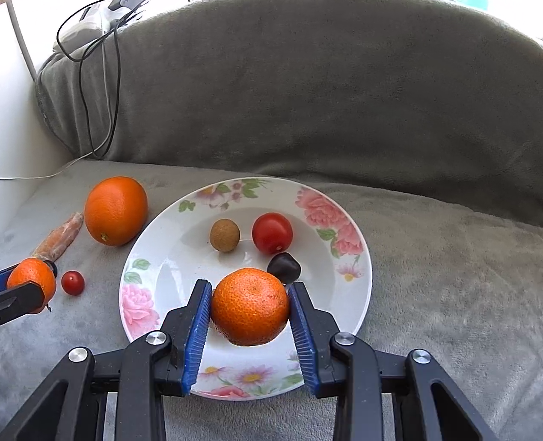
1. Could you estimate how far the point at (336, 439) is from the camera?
1.8 inches
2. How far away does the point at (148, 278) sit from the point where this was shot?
7.2 inches
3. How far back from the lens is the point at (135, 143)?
13.4 inches
